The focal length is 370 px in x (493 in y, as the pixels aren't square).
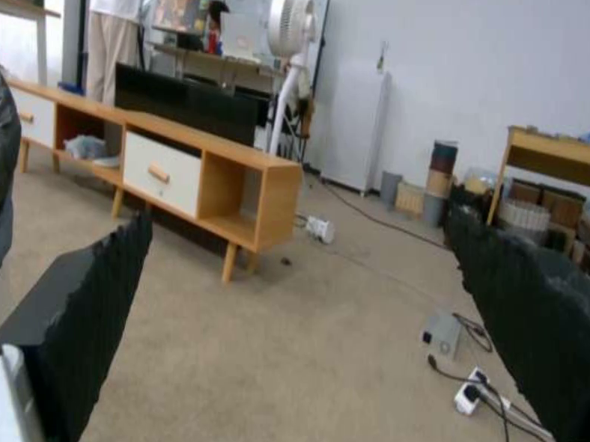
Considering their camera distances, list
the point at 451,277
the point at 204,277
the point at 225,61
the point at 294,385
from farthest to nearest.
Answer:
the point at 225,61
the point at 451,277
the point at 204,277
the point at 294,385

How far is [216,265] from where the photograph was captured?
1546 millimetres

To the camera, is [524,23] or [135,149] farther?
[524,23]

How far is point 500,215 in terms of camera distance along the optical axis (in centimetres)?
294.5

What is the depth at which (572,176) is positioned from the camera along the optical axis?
9.366 feet

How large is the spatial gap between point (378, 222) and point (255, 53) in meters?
1.38

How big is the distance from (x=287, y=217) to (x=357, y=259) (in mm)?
703

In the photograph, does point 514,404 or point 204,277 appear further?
point 204,277

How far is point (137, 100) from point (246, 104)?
0.70 m

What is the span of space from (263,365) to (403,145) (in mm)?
3445

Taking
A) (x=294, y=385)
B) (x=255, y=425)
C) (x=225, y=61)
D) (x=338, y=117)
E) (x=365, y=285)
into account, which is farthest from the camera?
(x=338, y=117)

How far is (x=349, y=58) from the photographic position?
4.27 metres

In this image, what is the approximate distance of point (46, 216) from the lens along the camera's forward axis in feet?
5.05

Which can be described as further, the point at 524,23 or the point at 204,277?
the point at 524,23

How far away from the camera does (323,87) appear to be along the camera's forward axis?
14.468 ft

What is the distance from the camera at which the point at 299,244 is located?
2.06 m

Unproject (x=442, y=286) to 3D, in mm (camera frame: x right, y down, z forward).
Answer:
(801, 267, 2037)

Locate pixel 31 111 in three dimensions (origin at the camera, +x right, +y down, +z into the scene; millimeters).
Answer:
(-1383, -431, 1822)

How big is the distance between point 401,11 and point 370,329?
3.40 metres

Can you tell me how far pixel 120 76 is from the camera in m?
2.01

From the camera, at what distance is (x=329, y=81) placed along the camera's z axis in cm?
438.4

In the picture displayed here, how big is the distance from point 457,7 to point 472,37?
0.913 ft

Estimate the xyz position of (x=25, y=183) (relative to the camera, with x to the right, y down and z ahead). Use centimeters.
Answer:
(-140.2, -14.7, 180.2)
